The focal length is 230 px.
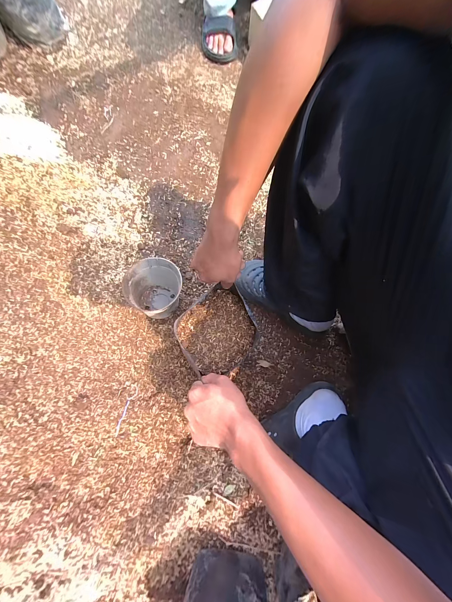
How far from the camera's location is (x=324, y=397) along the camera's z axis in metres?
0.499

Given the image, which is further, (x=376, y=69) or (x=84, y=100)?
(x=84, y=100)

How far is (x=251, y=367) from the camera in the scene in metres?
0.570

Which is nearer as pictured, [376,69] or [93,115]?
[376,69]

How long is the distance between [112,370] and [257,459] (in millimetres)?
413

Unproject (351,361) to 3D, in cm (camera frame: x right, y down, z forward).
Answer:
(31.2, 15.2, 57.9)

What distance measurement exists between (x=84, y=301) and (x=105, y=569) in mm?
554

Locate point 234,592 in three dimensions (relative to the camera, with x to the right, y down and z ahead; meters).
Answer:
(0.014, 0.512, 0.406)

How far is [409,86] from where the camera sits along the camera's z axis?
18.9 centimetres

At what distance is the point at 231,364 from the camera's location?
1.449 ft

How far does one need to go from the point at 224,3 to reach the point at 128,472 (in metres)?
1.349

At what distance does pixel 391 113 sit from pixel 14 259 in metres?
0.720

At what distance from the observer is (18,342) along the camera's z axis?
50.4 cm

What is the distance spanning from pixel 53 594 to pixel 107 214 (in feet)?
2.769

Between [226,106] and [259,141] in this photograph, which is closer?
[259,141]

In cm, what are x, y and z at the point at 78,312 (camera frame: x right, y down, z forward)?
(-36.4, 2.8, 57.4)

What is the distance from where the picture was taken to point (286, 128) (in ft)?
0.792

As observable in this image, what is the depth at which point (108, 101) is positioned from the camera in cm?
74.6

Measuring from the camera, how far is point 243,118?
24.0cm

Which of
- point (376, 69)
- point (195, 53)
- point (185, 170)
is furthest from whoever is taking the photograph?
point (195, 53)

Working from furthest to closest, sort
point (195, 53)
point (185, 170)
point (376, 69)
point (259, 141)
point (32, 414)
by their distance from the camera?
point (195, 53)
point (185, 170)
point (32, 414)
point (259, 141)
point (376, 69)

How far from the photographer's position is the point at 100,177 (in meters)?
0.690

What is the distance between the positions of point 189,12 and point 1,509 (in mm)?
1440
